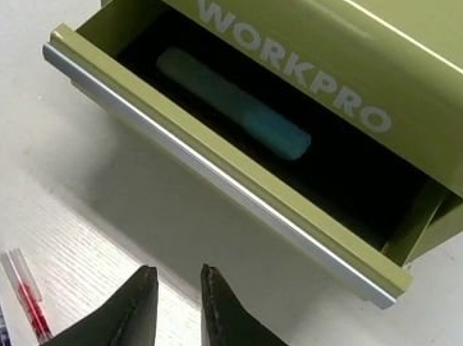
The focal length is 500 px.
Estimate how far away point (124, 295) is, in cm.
11.8
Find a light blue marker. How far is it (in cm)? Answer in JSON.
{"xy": [269, 127], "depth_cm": 33.2}
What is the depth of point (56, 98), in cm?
43.4
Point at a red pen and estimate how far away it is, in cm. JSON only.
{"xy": [13, 259], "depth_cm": 37.4}
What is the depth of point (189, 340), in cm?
37.3
